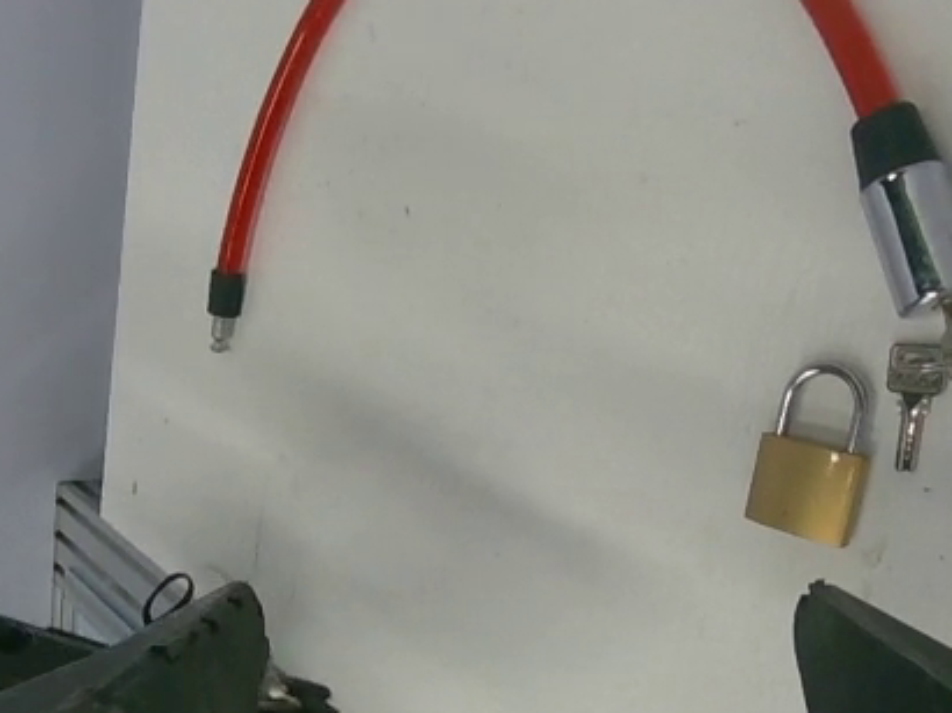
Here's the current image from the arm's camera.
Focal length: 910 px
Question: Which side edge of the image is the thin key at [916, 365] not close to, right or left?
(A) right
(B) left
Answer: B

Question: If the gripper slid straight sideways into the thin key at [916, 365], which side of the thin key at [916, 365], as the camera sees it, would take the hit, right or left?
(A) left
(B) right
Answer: A

